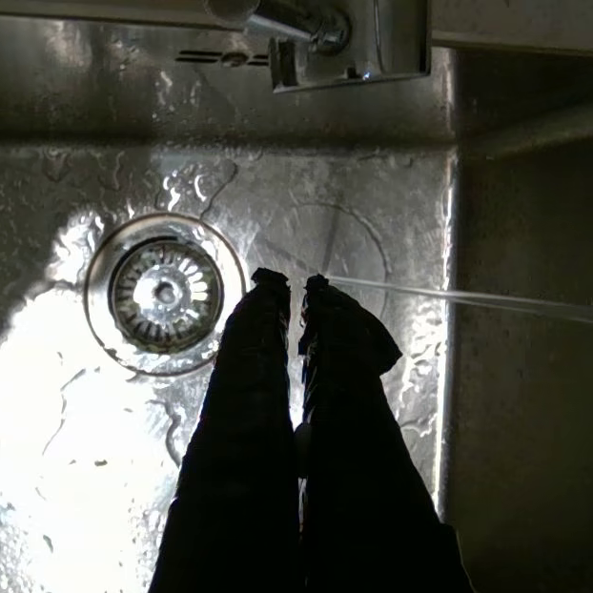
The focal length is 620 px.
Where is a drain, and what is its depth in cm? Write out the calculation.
Position in the image: (165, 277)
Edge pixels: (128, 366), (192, 219)
Size in pixels = sqrt((192 - 128)^2 + (366 - 219)^2) = 160 px
True size ≈ 11.5 cm
Depth = focal length * true size / size in pixels = 620 * 11.5 / 160 = 44.6 cm
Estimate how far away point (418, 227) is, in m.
0.480
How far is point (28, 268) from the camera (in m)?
0.418
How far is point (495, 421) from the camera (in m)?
0.460
